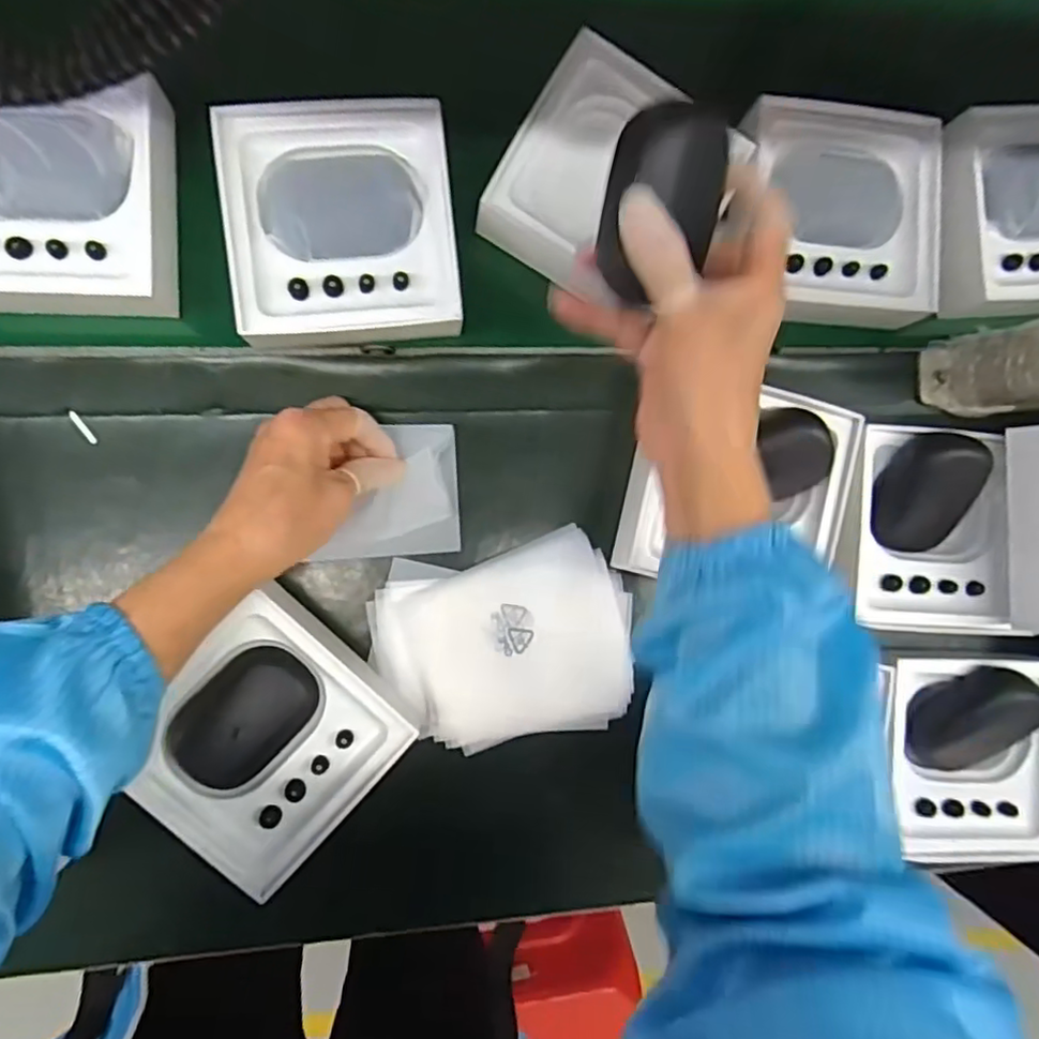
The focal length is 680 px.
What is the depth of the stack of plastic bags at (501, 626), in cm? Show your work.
Edges: (384, 680), (631, 602)
Physical size ≈ 17.4 cm
Apparent size = sqrt((631 - 384)^2 + (680 - 602)^2) = 259 px
Depth = focal length * physical size / apparent size = 680 * 17.4 / 259 = 45.7 cm
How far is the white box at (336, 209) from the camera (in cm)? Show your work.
Edges: (222, 223), (453, 223)
Physical size ≈ 14.6 cm
Apparent size = 453 - 222 = 231 px
Depth = focal length * physical size / apparent size = 680 * 14.6 / 231 = 43.0 cm
